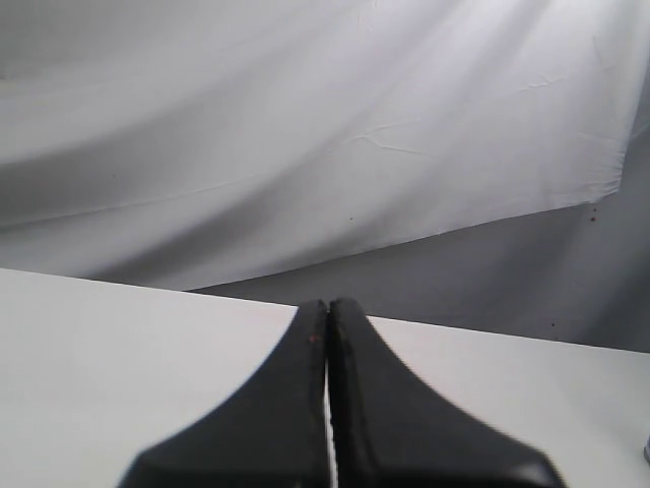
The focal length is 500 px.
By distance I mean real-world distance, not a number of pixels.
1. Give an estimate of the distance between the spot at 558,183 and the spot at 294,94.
60.0 cm
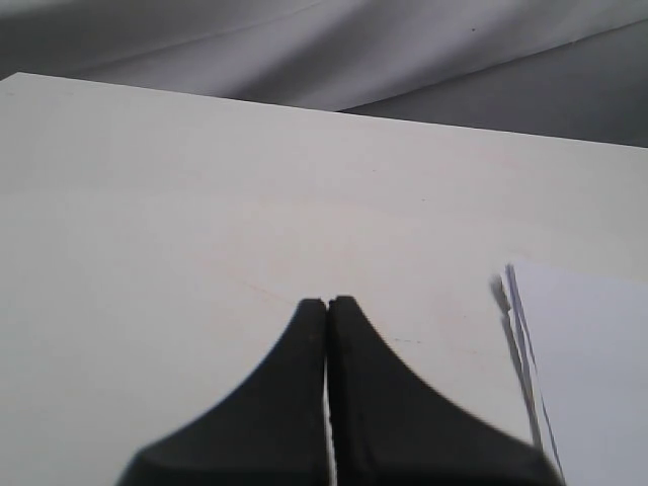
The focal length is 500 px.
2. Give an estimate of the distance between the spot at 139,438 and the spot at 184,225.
20.4 cm
